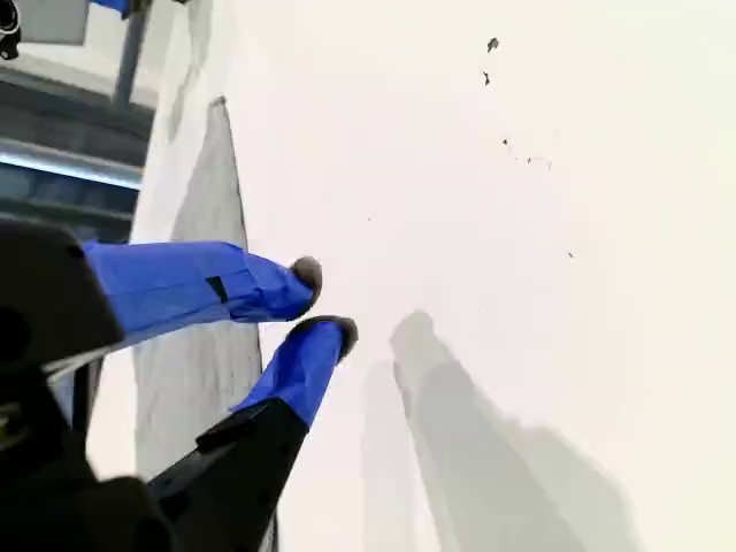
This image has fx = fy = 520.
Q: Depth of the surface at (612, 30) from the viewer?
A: 112 mm
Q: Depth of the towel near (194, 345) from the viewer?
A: 360 mm
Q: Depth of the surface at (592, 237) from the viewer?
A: 109 mm
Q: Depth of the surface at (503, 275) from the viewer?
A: 129 mm
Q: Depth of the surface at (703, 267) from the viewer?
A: 90 mm
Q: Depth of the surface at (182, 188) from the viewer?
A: 466 mm
